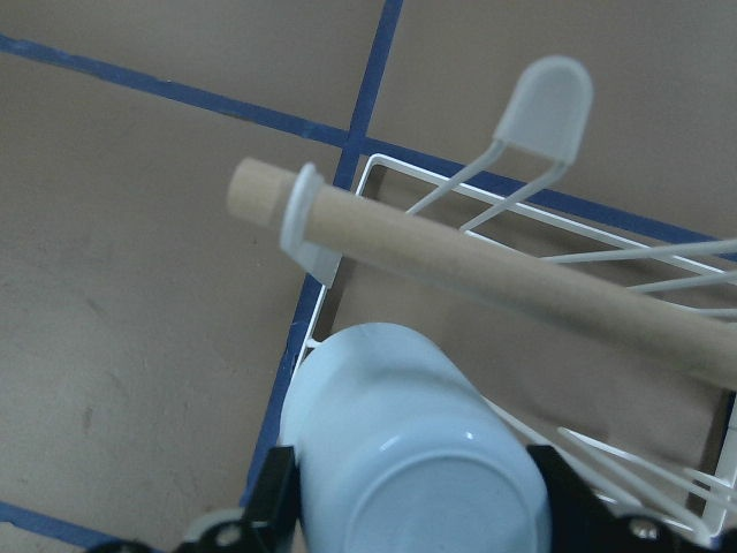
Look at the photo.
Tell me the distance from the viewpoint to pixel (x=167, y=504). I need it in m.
around 0.28 m
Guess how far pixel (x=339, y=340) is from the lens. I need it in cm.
around 18 cm
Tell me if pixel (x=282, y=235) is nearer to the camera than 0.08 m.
no
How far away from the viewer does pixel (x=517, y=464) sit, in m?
around 0.13 m
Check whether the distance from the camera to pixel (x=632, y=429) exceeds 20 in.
no
